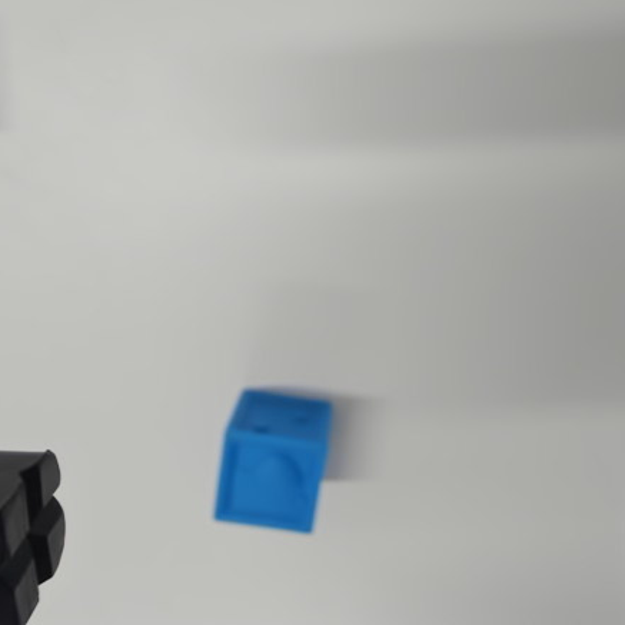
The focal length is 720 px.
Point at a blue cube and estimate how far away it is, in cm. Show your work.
Position in the image: (276, 438)
Edge pixels: (264, 525), (283, 394)
Size in the image = sqrt((283 - 264)**2 + (525 - 394)**2) = 132 px
Actual size ~ 7.2 cm
Depth = focal length * actual size / size in the image = 720 * 7.2 / 132 = 39.3 cm
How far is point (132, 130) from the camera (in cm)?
38.1
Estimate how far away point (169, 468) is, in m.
0.435
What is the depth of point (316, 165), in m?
0.384
